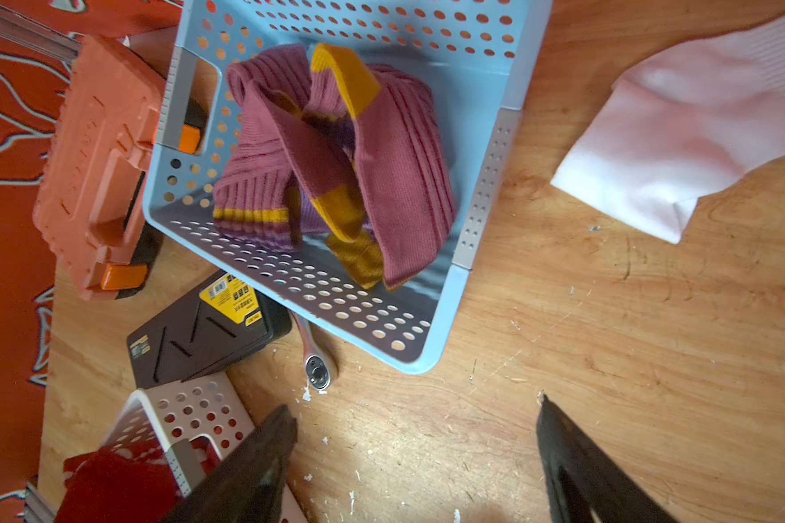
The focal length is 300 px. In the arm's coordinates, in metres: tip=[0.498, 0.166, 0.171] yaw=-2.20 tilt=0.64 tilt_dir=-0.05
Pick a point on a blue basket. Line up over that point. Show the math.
Blue basket: pixel (465, 41)
Going straight down, the gripper lands at: (492, 331)
Error right in the image ≈ -0.010 m
Error up in the image ≈ 0.197 m
Image right, in the arm's axes = (cos(yaw), sin(yaw)) = (cos(-2.20), sin(-2.20)) = (-0.589, -0.808)
Image up, in the arm's axes = (-sin(yaw), cos(yaw)) = (0.808, -0.589)
Move = error right × image right + error up × image up = -0.010 × (-0.589, -0.808) + 0.197 × (0.808, -0.589) = (0.165, -0.108) m
Target = tip + move = (0.498, 0.166) + (0.165, -0.108) = (0.663, 0.058) m
Distance to move = √(0.165² + (-0.108)²) = 0.197 m
Already lined up (within 0.02 m)? 0.197 ≥ 0.02, so no
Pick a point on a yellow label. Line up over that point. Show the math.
Yellow label: pixel (229, 294)
Going straight down, the gripper lands at: (492, 331)
Error right in the image ≈ -0.265 m
Error up in the image ≈ 0.020 m
Image right, in the arm's axes = (cos(yaw), sin(yaw)) = (cos(-2.20), sin(-2.20)) = (-0.589, -0.808)
Image up, in the arm's axes = (-sin(yaw), cos(yaw)) = (0.808, -0.589)
Move = error right × image right + error up × image up = -0.265 × (-0.589, -0.808) + 0.020 × (0.808, -0.589) = (0.172, 0.202) m
Target = tip + move = (0.498, 0.166) + (0.172, 0.202) = (0.670, 0.368) m
Distance to move = √(0.172² + 0.202²) = 0.265 m
Already lined up (within 0.02 m)? 0.265 ≥ 0.02, so no
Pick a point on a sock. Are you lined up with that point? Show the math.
Sock: pixel (728, 100)
Going straight down, the gripper lands at: (492, 331)
Error right in the image ≈ 0.140 m
Error up in the image ≈ 0.137 m
Image right, in the arm's axes = (cos(yaw), sin(yaw)) = (cos(-2.20), sin(-2.20)) = (-0.589, -0.808)
Image up, in the arm's axes = (-sin(yaw), cos(yaw)) = (0.808, -0.589)
Move = error right × image right + error up × image up = 0.140 × (-0.589, -0.808) + 0.137 × (0.808, -0.589) = (0.028, -0.194) m
Target = tip + move = (0.498, 0.166) + (0.028, -0.194) = (0.526, -0.028) m
Distance to move = √(0.028² + (-0.194)²) = 0.196 m
Lined up (within 0.02 m)? 0.196 ≥ 0.02, so no
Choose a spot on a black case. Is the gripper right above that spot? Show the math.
Black case: pixel (196, 341)
Going straight down, the gripper lands at: (492, 331)
Error right in the image ≈ -0.320 m
Error up in the image ≈ -0.031 m
Image right, in the arm's axes = (cos(yaw), sin(yaw)) = (cos(-2.20), sin(-2.20)) = (-0.589, -0.808)
Image up, in the arm's axes = (-sin(yaw), cos(yaw)) = (0.808, -0.589)
Move = error right × image right + error up × image up = -0.320 × (-0.589, -0.808) + (-0.031) × (0.808, -0.589) = (0.163, 0.277) m
Target = tip + move = (0.498, 0.166) + (0.163, 0.277) = (0.661, 0.443) m
Distance to move = √(0.163² + 0.277²) = 0.321 m
Lined up (within 0.02 m)? 0.321 ≥ 0.02, so no
